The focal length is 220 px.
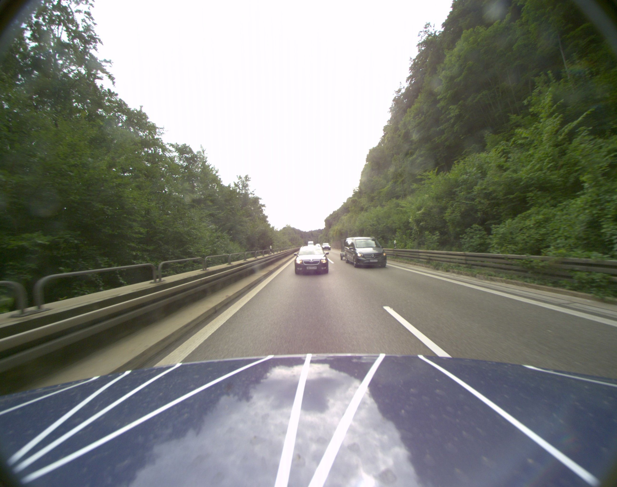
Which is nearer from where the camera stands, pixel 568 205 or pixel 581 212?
pixel 581 212

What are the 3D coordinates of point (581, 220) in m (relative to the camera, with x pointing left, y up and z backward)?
(-7.88, 0.74, -6.28)

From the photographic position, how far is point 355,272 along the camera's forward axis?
12148 mm

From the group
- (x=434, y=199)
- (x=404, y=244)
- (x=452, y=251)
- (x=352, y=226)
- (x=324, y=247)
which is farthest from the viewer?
(x=324, y=247)

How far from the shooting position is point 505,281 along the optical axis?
7153 mm

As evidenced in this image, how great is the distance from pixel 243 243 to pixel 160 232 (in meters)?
19.5

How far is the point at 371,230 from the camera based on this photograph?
81.6ft

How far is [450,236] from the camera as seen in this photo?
42.0ft

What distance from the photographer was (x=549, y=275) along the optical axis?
6.08 m

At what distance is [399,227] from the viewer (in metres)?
20.1

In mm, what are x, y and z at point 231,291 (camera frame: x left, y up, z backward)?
(2688, -1560, -7437)

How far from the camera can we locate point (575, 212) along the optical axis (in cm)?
671

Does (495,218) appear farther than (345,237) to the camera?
No

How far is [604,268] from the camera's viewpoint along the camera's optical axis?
4827mm

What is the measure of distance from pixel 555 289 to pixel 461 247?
670 cm

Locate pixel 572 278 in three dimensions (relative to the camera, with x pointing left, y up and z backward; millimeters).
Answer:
(-6606, -817, -5451)

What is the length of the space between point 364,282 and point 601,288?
596cm

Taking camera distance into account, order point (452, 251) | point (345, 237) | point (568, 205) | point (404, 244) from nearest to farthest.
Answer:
1. point (568, 205)
2. point (452, 251)
3. point (404, 244)
4. point (345, 237)

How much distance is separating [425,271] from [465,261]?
2.25 meters

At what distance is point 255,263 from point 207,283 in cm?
582

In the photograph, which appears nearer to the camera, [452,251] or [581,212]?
[581,212]

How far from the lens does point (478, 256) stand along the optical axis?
33.1 feet

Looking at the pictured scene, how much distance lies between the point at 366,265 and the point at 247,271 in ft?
29.5
